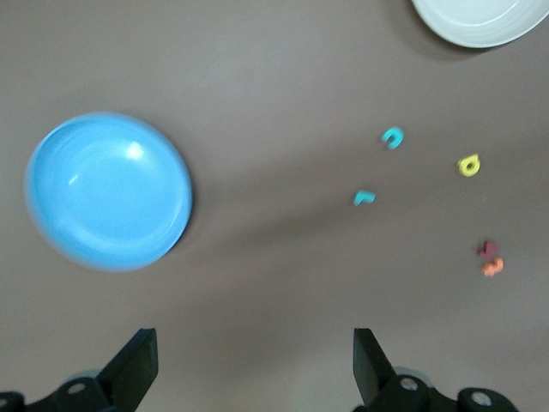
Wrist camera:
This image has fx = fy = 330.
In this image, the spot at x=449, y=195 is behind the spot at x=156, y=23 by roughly 0.078 m.
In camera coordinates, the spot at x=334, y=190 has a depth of 0.454 m.
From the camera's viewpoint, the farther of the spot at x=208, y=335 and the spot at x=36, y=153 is the spot at x=208, y=335.
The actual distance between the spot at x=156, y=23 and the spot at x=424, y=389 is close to 0.438 m.
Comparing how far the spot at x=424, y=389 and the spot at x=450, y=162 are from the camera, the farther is the spot at x=450, y=162.
